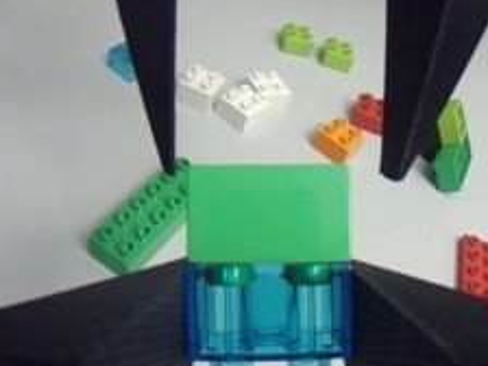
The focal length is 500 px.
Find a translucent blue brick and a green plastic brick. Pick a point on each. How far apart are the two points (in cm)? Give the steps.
Translucent blue brick: at (264, 308), depth: about 8.9 cm
Green plastic brick: at (138, 227), depth: about 28.3 cm
Difference in the image plane: about 8.3 cm
Depth difference = 28.3 - 8.9 = 19.4 cm
Straight-line distance = sqrt(difference in the image plane^2 + depth difference^2) = sqrt(8.3^2 + 19.4^2) = 21.1 cm
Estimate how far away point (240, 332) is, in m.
0.088
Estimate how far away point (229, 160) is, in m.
0.381
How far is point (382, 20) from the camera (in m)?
0.681
